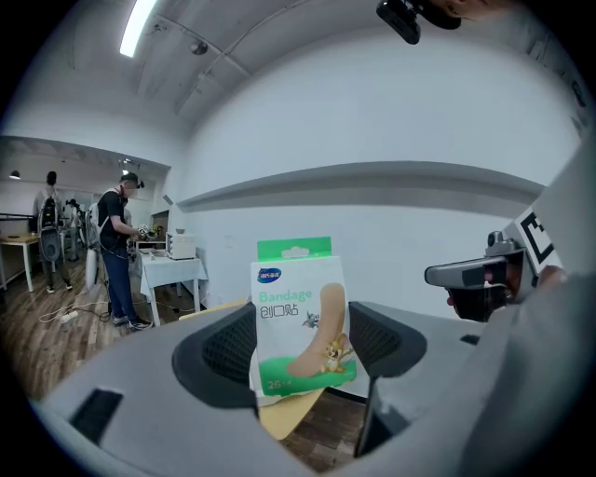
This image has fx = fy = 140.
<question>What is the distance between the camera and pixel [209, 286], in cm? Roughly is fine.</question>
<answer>140cm</answer>
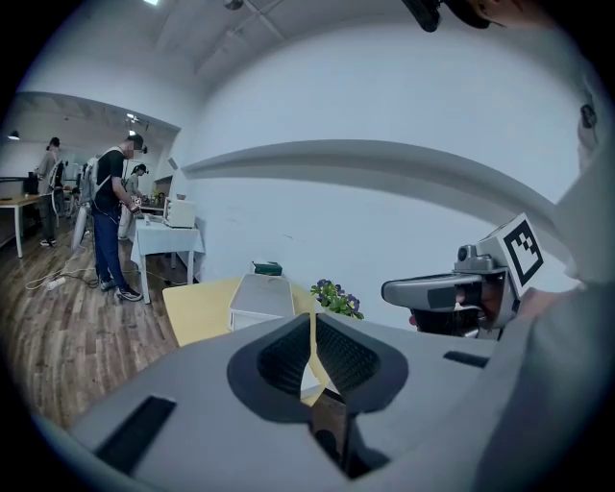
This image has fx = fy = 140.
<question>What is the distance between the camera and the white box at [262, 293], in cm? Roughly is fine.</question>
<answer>48cm</answer>
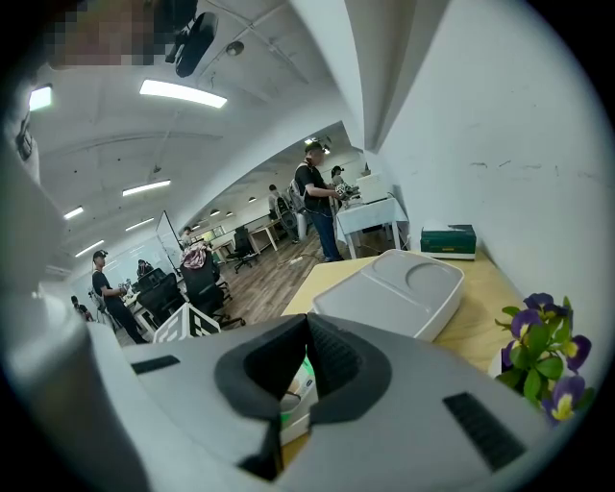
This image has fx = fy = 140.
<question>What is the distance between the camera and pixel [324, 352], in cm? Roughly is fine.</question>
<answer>8cm</answer>
